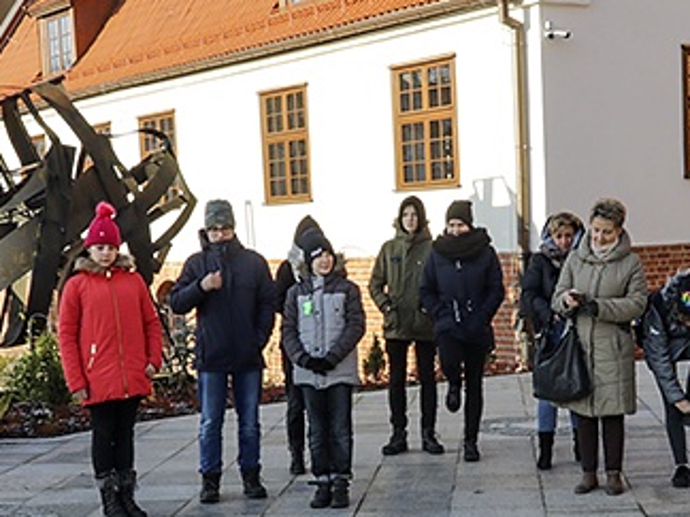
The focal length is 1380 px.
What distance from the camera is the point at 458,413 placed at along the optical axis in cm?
1246

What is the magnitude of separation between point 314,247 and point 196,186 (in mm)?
16141

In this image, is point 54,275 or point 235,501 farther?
point 54,275

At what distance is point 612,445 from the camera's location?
848 cm

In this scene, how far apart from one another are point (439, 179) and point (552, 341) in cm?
1043

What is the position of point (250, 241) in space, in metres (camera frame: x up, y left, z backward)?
(0.27, 1.61, -23.91)

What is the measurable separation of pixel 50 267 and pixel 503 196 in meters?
5.87

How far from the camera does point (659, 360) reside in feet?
28.7

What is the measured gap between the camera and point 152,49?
26230 mm

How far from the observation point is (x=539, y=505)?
27.0ft

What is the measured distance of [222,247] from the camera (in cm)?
906

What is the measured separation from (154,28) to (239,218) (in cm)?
492

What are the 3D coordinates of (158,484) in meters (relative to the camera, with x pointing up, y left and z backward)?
(-1.59, 1.30, -9.67)

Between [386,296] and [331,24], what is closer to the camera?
[386,296]

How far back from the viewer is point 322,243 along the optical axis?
9140 millimetres

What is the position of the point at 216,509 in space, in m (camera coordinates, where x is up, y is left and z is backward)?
(-1.58, 0.81, -8.61)

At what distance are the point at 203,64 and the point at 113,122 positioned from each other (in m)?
4.23

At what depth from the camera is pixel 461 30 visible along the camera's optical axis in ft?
60.1

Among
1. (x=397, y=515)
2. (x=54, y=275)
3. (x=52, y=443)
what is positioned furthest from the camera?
(x=54, y=275)

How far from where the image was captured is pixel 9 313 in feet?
68.0

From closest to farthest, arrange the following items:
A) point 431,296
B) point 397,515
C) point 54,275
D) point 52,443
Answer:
point 397,515 → point 431,296 → point 52,443 → point 54,275

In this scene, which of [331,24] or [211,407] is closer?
[211,407]

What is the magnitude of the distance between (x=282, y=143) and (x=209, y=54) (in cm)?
232
